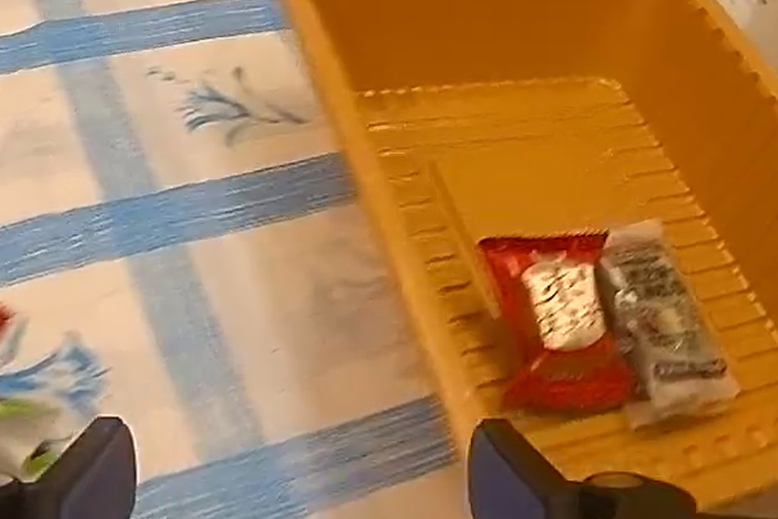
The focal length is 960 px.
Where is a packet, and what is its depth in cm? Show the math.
Pixel: (572, 368)
Endpoints: (545, 237), (571, 411)
Apparent size = √((571 − 545)² + (411 − 237)²) = 176 px
Physical size ≈ 6.6 cm
Depth = focal length × physical size / apparent size = 960 × 6.6 / 176 = 36.0 cm
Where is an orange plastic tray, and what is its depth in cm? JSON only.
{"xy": [494, 85], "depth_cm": 46.0}
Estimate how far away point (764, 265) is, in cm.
38.6
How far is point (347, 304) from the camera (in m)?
0.363
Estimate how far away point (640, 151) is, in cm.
44.3
